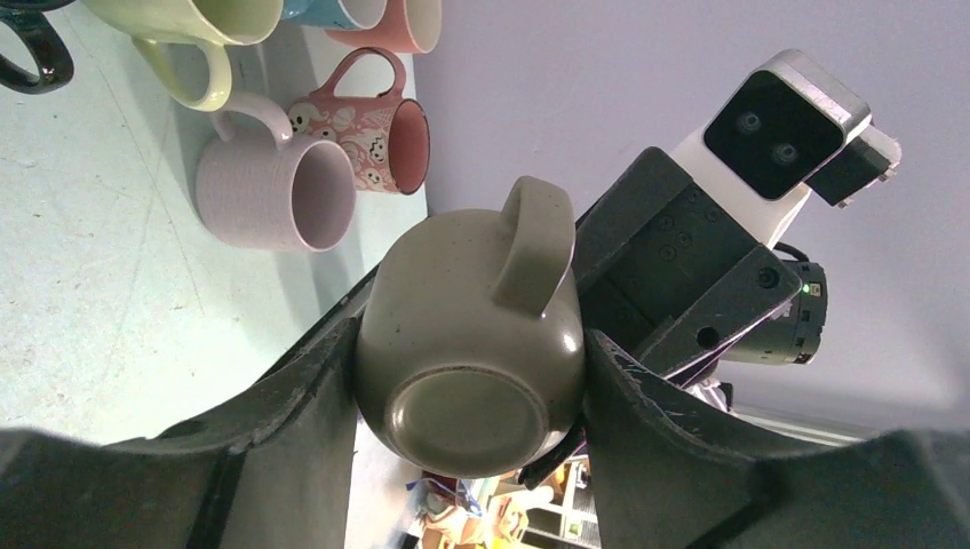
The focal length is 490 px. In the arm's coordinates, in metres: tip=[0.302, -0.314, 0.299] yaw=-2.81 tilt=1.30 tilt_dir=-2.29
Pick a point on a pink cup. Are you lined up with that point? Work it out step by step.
Pink cup: pixel (273, 177)
Going straight down, the gripper lands: left of the image
Gap right in the image ≈ 0.170 m
Gap up in the image ≈ 0.006 m
Image right, in the arm's axes = (cos(yaw), sin(yaw)) = (cos(-2.81), sin(-2.81)) = (-0.946, -0.326)
Image up, in the arm's axes = (-sin(yaw), cos(yaw)) = (0.326, -0.946)
Move = gap right × image right + gap up × image up = 0.170 × (-0.946, -0.326) + 0.006 × (0.326, -0.946) = (-0.159, -0.061) m
New position = tip + move = (0.302, -0.314) + (-0.159, -0.061) = (0.143, -0.375) m
Distance to move = √((-0.159)² + (-0.061)²) = 0.170 m
Lined up (within 0.02 m)? 0.170 ≥ 0.02, so no
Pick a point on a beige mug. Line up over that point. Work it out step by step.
Beige mug: pixel (207, 23)
Going straight down, the gripper lands: left of the image
Gap right in the image ≈ 0.118 m
Gap up in the image ≈ 0.102 m
Image right, in the arm's axes = (cos(yaw), sin(yaw)) = (cos(-2.81), sin(-2.81)) = (-0.946, -0.326)
Image up, in the arm's axes = (-sin(yaw), cos(yaw)) = (0.326, -0.946)
Move = gap right × image right + gap up × image up = 0.118 × (-0.946, -0.326) + 0.102 × (0.326, -0.946) = (-0.078, -0.135) m
New position = tip + move = (0.302, -0.314) + (-0.078, -0.135) = (0.224, -0.449) m
Distance to move = √((-0.078)² + (-0.135)²) = 0.156 m
Lined up already (within 0.02 m)? 0.156 ≥ 0.02, so no
